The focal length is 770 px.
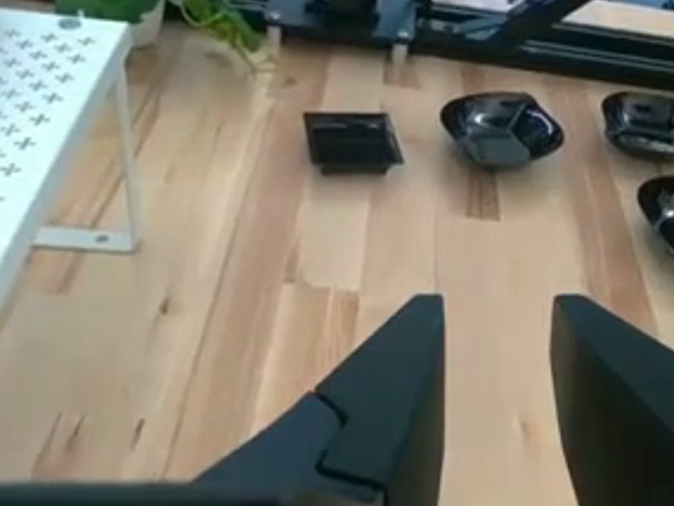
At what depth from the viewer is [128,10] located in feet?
1.759

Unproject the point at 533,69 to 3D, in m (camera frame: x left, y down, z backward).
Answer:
(-0.173, -0.162, -0.653)

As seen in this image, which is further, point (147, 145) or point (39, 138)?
point (147, 145)

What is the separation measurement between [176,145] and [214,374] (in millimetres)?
197

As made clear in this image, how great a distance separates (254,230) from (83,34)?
0.520ft

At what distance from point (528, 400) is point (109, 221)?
0.863 ft

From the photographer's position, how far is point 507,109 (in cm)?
53.7

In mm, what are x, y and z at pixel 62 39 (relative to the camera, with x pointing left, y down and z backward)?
(122, -96, -354)

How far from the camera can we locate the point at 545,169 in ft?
1.794

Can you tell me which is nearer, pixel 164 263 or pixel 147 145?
pixel 164 263

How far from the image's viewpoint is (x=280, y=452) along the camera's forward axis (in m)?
0.065

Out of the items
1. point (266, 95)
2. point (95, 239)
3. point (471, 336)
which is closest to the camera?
point (471, 336)

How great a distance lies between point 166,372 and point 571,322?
0.323 metres

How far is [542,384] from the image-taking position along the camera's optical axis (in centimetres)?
40.2

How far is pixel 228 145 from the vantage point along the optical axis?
0.537 m

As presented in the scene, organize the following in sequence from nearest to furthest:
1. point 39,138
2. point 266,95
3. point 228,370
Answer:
point 39,138 → point 228,370 → point 266,95

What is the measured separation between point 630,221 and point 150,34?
0.395 metres

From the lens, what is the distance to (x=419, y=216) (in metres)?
0.497

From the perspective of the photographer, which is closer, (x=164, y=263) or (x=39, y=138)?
(x=39, y=138)

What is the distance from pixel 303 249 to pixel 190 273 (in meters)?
0.067

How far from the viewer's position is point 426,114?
588mm

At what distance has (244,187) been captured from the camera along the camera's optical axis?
1.658 ft

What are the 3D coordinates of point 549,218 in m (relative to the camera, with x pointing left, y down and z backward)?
(-0.144, -0.023, -0.505)
